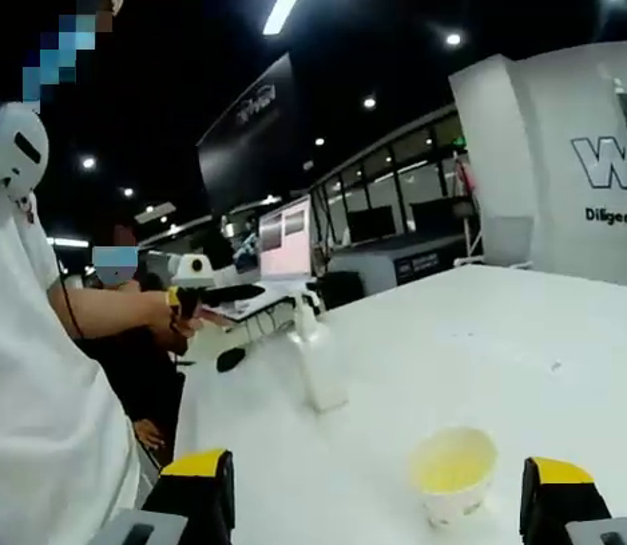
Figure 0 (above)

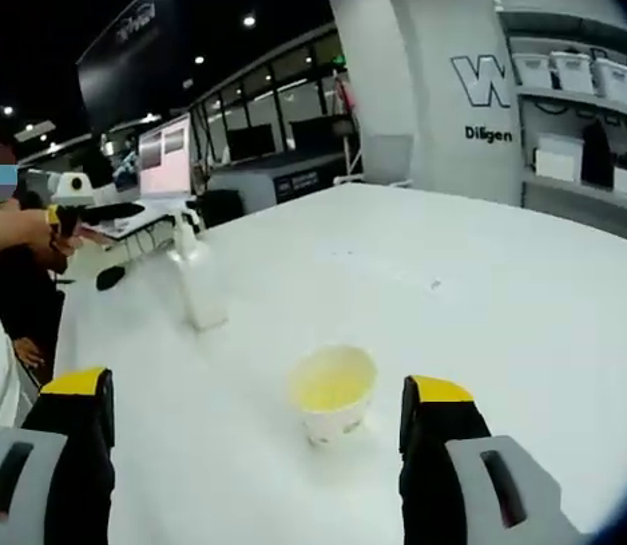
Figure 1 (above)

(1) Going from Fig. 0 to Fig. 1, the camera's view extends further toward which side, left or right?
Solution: Right.
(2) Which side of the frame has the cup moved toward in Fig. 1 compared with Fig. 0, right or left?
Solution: Left.
